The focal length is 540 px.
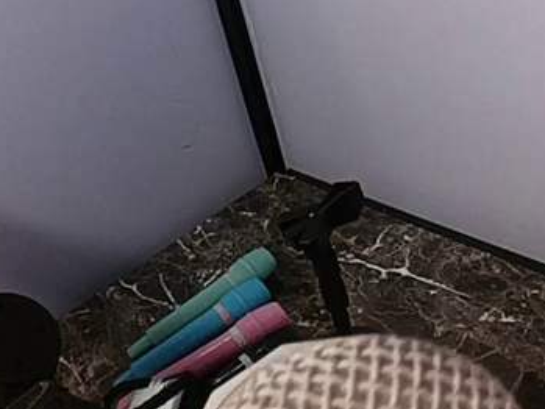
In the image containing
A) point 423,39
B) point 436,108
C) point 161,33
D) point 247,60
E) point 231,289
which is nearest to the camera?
point 423,39

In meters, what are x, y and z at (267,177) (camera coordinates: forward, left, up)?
(1.043, 0.009, 0.053)

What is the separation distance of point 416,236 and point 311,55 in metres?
0.313

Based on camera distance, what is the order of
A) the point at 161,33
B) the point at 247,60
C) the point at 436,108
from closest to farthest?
the point at 436,108, the point at 161,33, the point at 247,60

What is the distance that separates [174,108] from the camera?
0.874 m

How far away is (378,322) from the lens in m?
0.636

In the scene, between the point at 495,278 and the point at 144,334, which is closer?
the point at 495,278

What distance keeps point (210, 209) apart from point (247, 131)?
161mm

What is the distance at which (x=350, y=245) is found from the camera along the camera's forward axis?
764 mm

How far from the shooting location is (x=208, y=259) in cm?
81.9

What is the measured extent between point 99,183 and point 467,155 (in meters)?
0.556

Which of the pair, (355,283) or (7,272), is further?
(7,272)

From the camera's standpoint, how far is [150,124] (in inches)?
33.63

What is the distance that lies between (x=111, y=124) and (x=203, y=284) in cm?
28.7

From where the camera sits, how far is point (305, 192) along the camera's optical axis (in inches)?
35.71

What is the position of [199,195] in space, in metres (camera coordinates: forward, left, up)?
(0.960, 0.132, 0.015)

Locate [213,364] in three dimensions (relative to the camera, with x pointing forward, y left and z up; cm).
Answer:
(61.3, 7.0, -19.0)

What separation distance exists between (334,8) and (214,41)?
0.263 m

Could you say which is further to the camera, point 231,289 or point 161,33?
point 161,33

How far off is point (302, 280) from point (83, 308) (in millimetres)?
343

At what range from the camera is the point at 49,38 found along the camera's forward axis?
700mm

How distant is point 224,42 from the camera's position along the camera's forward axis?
893 millimetres

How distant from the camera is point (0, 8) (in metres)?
0.640
